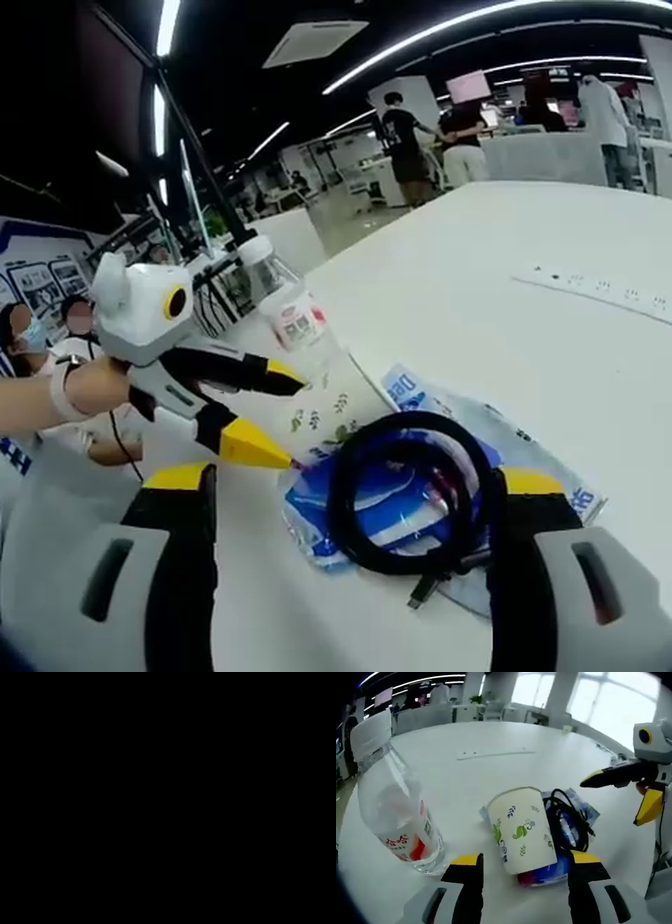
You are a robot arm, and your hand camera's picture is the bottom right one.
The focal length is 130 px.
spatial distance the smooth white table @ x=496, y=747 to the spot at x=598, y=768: 48.8 centimetres
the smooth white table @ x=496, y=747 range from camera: 44.6 centimetres
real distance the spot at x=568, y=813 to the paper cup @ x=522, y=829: 13.5 centimetres
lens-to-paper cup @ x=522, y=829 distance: 11.0 centimetres
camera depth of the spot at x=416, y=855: 8.4 centimetres
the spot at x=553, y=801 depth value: 19.5 centimetres
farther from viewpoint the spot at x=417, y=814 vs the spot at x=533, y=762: the spot at x=533, y=762
